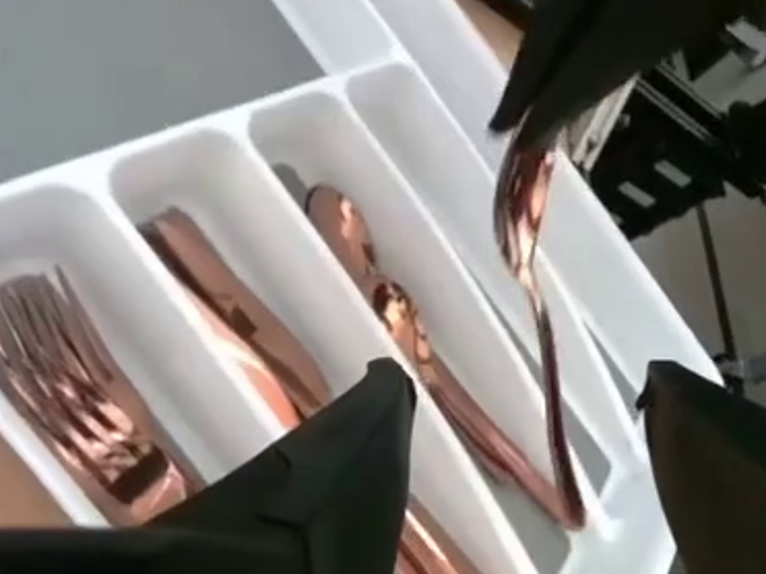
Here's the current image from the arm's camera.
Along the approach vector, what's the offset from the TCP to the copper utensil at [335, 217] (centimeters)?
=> The along-axis distance from the fingertips to the copper utensil at [335, 217] works out to 18.0 cm.
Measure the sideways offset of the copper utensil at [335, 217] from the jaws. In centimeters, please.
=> Taken left-right from the claw, the copper utensil at [335, 217] is located 6.7 cm to the left.
